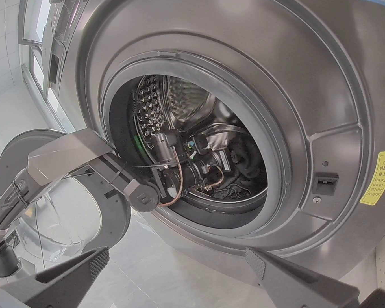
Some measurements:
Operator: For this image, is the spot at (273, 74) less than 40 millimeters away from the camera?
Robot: Nope
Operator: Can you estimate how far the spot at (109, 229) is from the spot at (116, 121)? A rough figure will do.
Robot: Roughly 319 millimeters
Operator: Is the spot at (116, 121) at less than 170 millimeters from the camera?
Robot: Nope
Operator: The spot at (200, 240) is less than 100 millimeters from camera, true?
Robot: Nope
